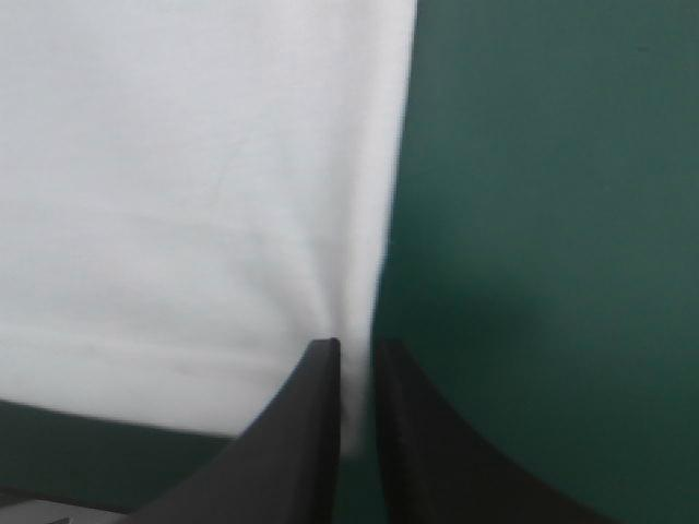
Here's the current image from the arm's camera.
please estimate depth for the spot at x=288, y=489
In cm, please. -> 6.6 centimetres
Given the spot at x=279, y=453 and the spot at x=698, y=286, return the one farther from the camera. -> the spot at x=698, y=286
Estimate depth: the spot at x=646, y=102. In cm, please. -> 17.2 centimetres
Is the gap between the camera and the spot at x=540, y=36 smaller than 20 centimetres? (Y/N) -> Y
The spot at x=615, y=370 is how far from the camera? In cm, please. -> 17.6 centimetres
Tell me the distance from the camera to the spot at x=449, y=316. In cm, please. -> 17.9 centimetres
